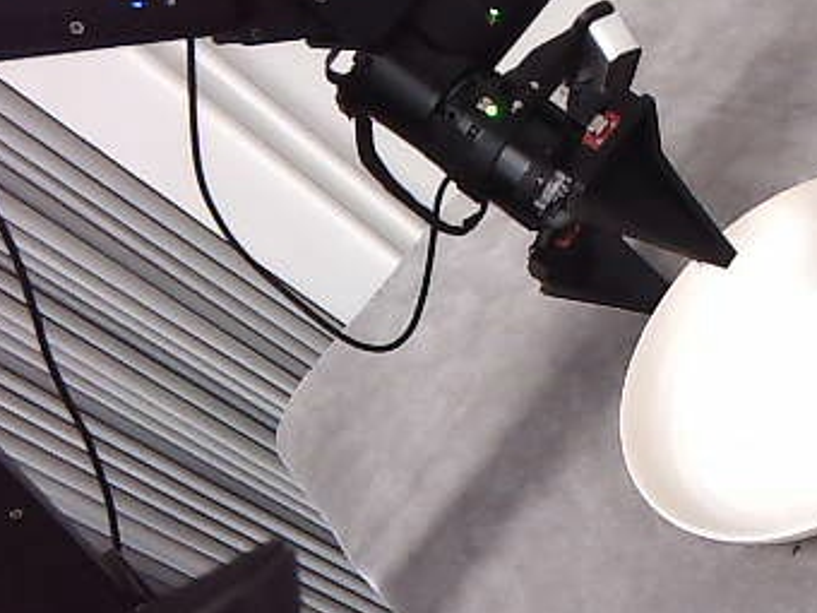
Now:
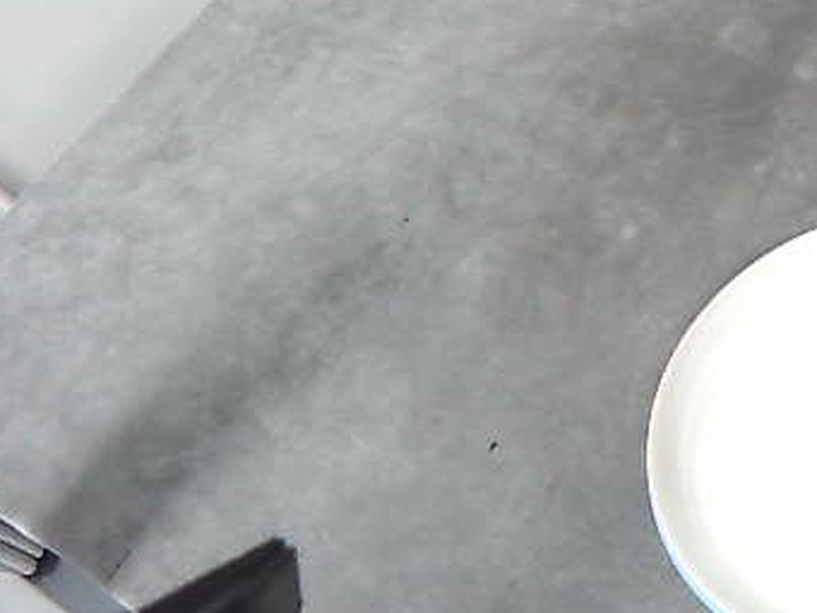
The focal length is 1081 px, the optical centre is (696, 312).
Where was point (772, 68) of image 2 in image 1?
out of view
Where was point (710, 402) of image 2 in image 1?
out of view
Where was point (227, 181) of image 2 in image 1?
hidden
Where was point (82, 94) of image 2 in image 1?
hidden
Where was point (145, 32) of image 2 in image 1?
hidden
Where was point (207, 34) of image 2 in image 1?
hidden
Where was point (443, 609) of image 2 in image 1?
out of view
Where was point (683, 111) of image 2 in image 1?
out of view
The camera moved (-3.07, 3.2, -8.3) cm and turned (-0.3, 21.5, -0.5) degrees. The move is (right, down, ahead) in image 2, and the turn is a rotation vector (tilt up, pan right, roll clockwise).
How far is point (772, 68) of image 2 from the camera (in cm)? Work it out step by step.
In image 1: out of view, so can't triangulate
Estimated depth ≈ 60.2 cm
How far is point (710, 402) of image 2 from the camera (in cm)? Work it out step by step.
In image 1: out of view, so can't triangulate
Estimated depth ≈ 48.4 cm
